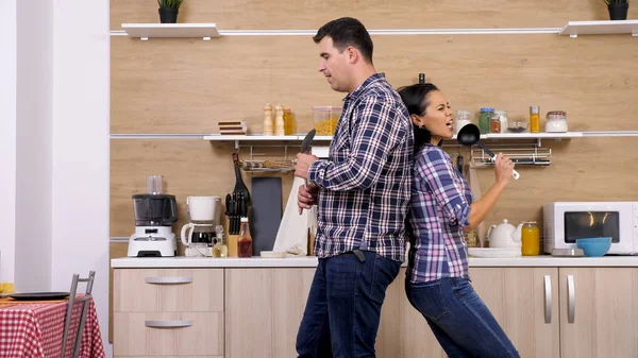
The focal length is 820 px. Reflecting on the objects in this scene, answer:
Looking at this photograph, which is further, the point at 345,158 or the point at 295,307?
the point at 295,307

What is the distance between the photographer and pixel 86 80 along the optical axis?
4078mm

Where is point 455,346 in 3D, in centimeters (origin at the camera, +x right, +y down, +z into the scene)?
(39, 48, 234)

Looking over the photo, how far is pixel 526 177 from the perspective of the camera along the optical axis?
158 inches

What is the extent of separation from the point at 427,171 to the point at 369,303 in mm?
416

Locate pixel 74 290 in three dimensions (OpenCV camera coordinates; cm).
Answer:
(-74, 34, 249)

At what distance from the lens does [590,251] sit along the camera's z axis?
11.6 feet

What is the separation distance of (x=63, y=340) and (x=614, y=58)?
9.51 feet

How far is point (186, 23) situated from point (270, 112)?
23.5 inches

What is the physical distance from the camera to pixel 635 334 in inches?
136

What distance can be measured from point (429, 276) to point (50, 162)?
2.42 meters

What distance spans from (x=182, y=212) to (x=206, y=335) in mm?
757

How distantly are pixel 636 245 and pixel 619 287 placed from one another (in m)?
0.28

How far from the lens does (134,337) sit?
3488 mm

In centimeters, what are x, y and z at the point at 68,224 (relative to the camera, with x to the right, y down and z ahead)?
(-124, 23, 404)

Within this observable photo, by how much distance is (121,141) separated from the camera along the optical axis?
4.05 meters

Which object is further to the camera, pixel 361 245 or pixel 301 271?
pixel 301 271

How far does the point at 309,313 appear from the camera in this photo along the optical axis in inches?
98.1

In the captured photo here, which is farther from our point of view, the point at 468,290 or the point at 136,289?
the point at 136,289

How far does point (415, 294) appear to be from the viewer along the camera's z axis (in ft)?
7.71

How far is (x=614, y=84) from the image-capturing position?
401cm
